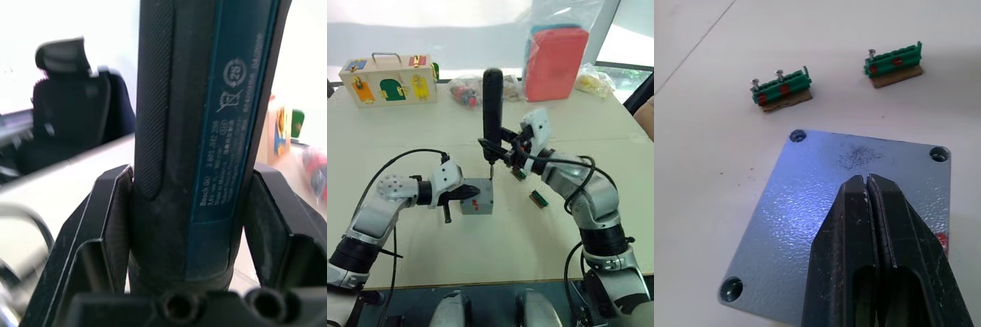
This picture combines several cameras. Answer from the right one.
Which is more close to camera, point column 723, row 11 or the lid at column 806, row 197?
the lid at column 806, row 197
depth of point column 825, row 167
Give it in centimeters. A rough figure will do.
11 centimeters
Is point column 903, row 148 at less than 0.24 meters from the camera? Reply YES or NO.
YES
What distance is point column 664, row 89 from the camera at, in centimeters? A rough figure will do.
26 centimeters
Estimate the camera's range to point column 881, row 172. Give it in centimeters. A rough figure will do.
11 centimeters
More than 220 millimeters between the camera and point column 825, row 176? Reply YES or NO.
NO
